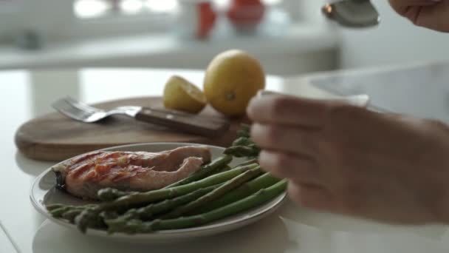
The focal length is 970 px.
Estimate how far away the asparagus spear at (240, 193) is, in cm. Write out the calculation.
Opposite edges: (190, 214), (270, 174)
Real size ≈ 8.2 cm
Size in the image = √((270 − 190)² + (214 − 174)²) = 89 px
Distance = focal length × real size ÷ size in the image = 970 × 8.2 ÷ 89 = 89.4 cm
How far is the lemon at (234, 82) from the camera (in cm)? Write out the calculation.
Opposite edges: (234, 49), (234, 116)
Real size ≈ 8.0 cm
Size in the image = 116 − 49 = 67 px
Distance = focal length × real size ÷ size in the image = 970 × 8.0 ÷ 67 = 115.8 cm
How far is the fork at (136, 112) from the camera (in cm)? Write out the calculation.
Opposite edges: (53, 107), (229, 127)
Real size ≈ 20.7 cm
Size in the image = √((229 − 53)² + (127 − 107)²) = 177 px
Distance = focal length × real size ÷ size in the image = 970 × 20.7 ÷ 177 = 113.4 cm
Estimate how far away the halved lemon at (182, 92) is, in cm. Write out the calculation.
Opposite edges: (162, 97), (205, 97)
Real size ≈ 5.2 cm
Size in the image = 205 − 162 = 43 px
Distance = focal length × real size ÷ size in the image = 970 × 5.2 ÷ 43 = 117.3 cm
